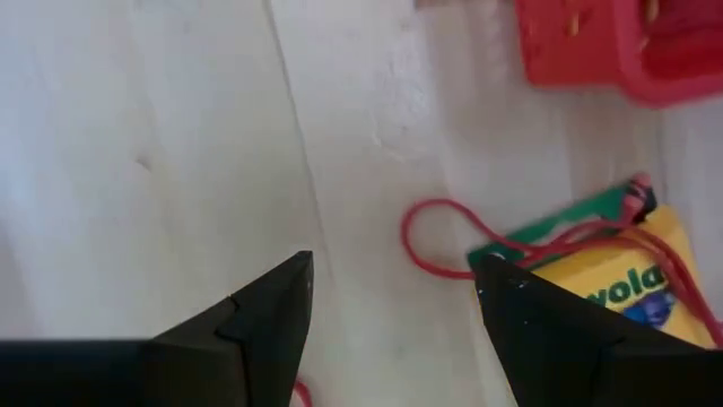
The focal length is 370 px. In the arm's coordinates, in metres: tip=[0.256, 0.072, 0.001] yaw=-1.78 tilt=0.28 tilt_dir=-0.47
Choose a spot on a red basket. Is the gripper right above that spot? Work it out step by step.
Red basket: at (593, 41)
Spot straight below the gripper: (389, 255)
Error right in the image ≈ 0.032 m
Error up in the image ≈ 0.055 m
Image right, in the arm's axes = (cos(yaw), sin(yaw)) = (cos(-1.78), sin(-1.78)) = (-0.208, -0.978)
Image up, in the arm's axes = (-sin(yaw), cos(yaw)) = (0.978, -0.208)
Move = error right × image right + error up × image up = 0.032 × (-0.208, -0.978) + 0.055 × (0.978, -0.208) = (0.047, -0.043) m
Target = tip + move = (0.256, 0.072) + (0.047, -0.043) = (0.303, 0.029) m
Length of the move = √(0.047² + (-0.043)²) = 0.064 m
Lined up (within 0.02 m)? 0.064 ≥ 0.02, so no
